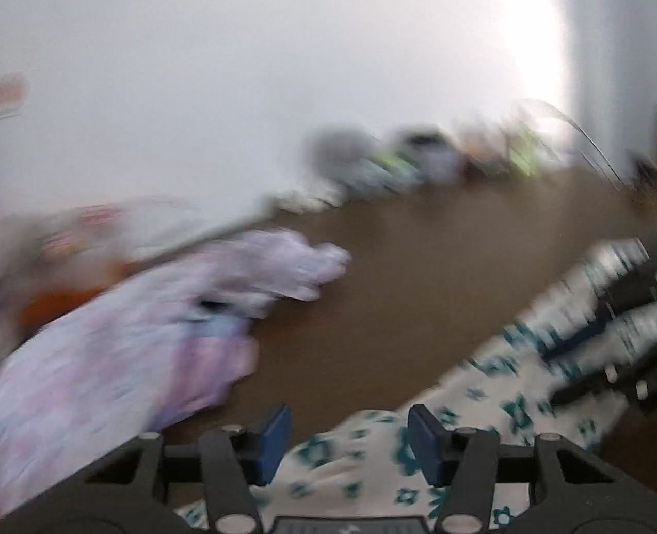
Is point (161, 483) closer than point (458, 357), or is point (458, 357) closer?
point (161, 483)

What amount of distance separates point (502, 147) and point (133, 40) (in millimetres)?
773

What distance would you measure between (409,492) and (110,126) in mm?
622

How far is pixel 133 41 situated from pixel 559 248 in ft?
2.259

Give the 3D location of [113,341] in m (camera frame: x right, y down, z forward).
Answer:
(-0.176, 0.054, 0.274)

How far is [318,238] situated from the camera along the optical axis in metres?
0.542

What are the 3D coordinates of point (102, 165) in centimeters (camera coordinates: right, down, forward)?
(-36.0, -17.5, 52.8)

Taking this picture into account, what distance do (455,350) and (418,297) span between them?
88 millimetres

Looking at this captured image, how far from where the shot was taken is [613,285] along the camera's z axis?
241 mm

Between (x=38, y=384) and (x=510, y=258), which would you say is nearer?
(x=38, y=384)

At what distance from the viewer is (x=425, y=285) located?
395mm

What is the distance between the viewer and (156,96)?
0.531 metres

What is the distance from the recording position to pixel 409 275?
0.418 m

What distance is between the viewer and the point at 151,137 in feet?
1.813

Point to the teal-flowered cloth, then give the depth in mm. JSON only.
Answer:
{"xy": [500, 388], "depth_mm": 235}

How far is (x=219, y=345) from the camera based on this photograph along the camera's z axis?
1.050ft

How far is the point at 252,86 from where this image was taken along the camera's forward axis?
593 millimetres

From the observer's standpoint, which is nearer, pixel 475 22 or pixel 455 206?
pixel 455 206
